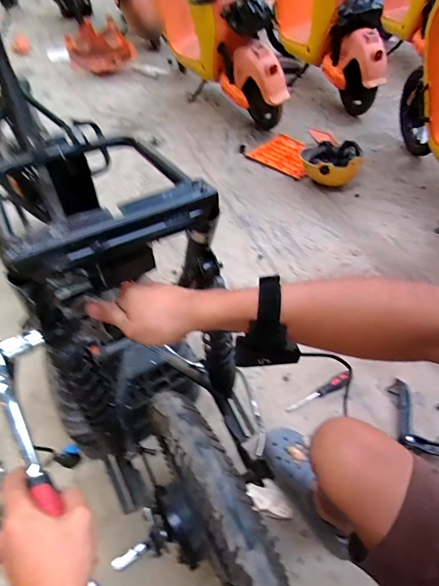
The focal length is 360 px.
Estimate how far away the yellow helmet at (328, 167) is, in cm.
155.9
